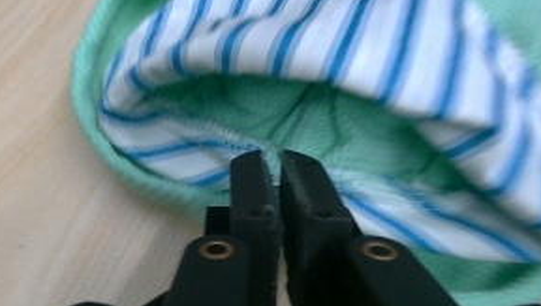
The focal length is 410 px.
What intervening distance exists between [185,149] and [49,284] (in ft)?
0.19

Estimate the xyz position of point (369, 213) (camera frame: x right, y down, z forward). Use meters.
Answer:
(0.024, 0.015, 0.101)

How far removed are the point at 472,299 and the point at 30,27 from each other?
17.6 centimetres

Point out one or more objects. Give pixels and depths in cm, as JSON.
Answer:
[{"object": "striped hem", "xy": [215, 145], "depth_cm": 11.8}]

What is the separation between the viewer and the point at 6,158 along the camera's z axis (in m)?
0.13

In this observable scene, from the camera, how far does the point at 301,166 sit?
94mm

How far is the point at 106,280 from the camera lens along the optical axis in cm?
12.0

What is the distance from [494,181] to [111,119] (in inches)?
4.26

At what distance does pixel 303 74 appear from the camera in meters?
0.10

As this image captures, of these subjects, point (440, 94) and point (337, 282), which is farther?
point (440, 94)

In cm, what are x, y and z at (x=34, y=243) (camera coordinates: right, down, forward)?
(-7.5, 2.9, 12.2)

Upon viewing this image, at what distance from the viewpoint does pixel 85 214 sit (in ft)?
0.42

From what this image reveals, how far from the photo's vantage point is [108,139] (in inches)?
5.04

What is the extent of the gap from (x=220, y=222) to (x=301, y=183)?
19 mm

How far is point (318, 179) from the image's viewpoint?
3.48 inches

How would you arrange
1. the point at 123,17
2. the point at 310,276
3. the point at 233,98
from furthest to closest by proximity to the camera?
1. the point at 123,17
2. the point at 233,98
3. the point at 310,276

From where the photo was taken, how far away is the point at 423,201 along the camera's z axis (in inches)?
4.07

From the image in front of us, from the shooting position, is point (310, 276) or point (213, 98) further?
point (213, 98)
